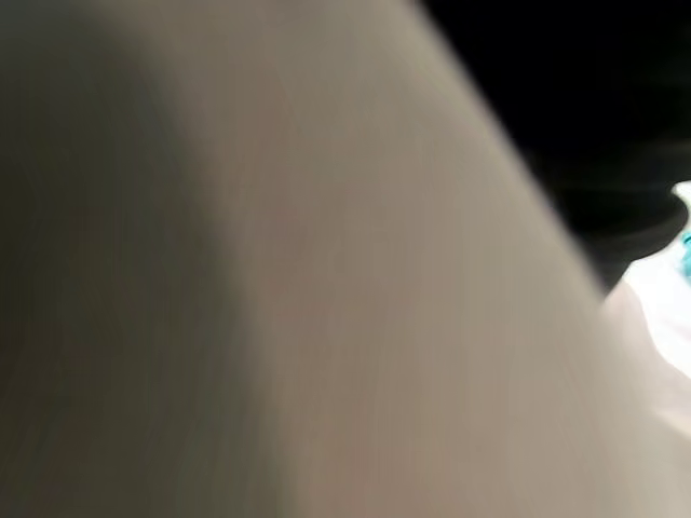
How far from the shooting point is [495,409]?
0.065m

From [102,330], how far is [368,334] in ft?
0.141

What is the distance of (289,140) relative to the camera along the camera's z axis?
0.199 feet

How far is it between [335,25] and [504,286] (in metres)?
0.063

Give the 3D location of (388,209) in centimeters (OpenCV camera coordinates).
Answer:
(0.7, -1.2, 6.4)

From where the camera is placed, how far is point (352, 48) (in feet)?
0.215

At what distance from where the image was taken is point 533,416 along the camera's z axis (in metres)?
0.067

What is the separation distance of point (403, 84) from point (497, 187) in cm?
2.9

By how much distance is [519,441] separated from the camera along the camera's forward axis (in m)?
0.066

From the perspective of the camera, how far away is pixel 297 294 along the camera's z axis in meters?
0.058

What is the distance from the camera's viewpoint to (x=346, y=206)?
0.062 meters

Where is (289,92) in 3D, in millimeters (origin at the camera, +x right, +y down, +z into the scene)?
(-12, -33, 62)

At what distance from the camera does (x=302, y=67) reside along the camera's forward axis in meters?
0.063

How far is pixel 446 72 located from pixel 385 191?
0.104 feet

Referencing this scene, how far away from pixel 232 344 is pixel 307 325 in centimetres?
1.3

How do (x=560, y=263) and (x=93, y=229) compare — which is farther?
(x=560, y=263)

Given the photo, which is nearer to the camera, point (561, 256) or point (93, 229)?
point (93, 229)

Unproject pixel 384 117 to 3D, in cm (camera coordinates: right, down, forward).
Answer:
(0.6, -3.1, 6.6)

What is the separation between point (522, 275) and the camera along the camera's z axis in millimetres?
69

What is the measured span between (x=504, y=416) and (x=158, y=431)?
62 mm
